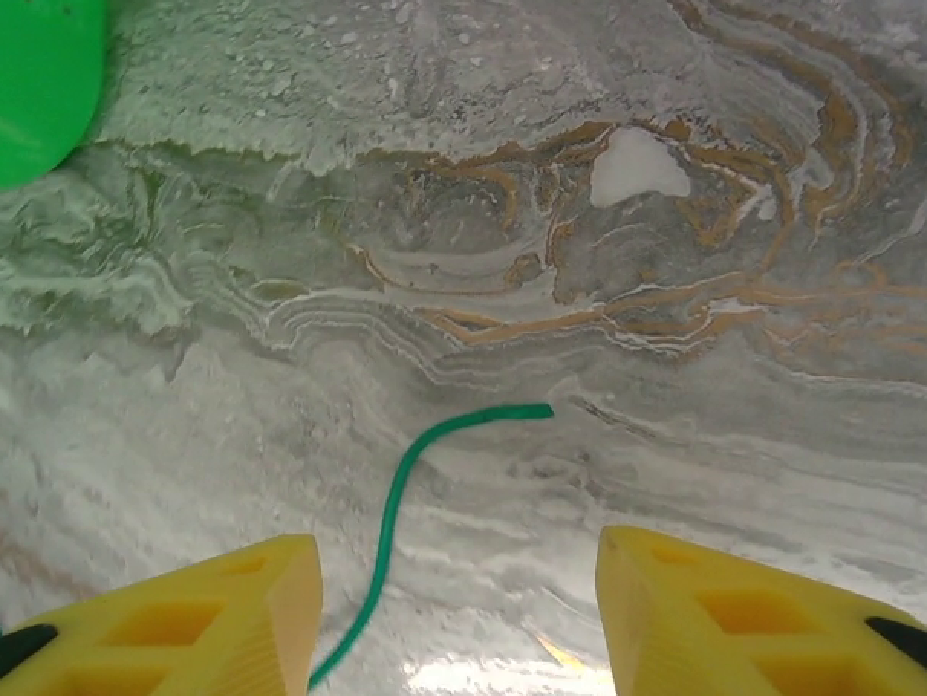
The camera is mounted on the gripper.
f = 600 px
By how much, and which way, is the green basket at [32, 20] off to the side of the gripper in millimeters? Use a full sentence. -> For the fingers to line up with the green basket, the hand should shift 101 mm to the left.
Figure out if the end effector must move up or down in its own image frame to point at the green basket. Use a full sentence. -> In image space, the end effector points at the green basket after moving up.
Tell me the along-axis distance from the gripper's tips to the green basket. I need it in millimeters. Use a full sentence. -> The axial distance from the jaws to the green basket is 90 mm.
